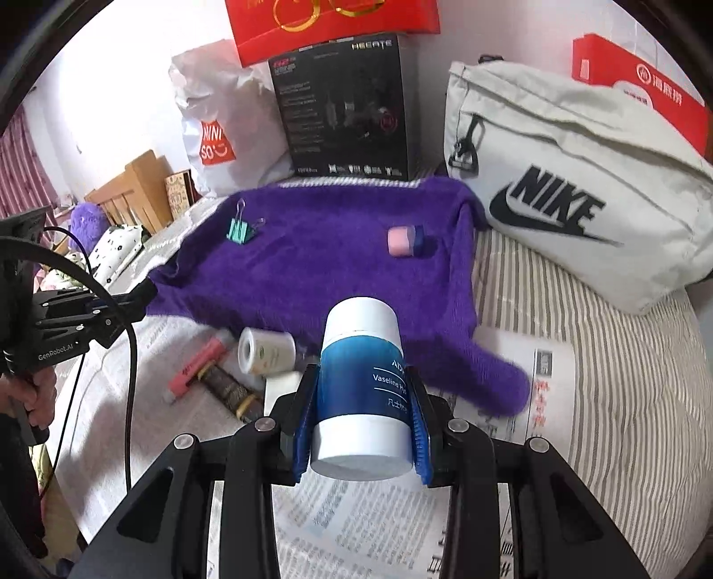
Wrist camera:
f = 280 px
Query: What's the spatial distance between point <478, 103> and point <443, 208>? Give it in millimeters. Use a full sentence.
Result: The estimated distance from point <443, 208> to point <478, 103> is 130 mm.
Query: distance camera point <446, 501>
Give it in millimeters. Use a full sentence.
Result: Along the camera's viewing axis, point <446, 501> is 123 mm out.
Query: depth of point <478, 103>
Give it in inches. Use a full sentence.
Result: The z-distance from the camera to point <478, 103> is 8.4 in.
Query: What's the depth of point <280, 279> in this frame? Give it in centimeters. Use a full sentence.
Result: Point <280, 279> appears at a camera distance of 26.1 cm.
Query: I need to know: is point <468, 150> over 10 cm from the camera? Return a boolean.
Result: True
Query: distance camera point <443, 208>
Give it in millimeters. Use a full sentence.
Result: From where the picture was taken, point <443, 208> is about 276 mm away.
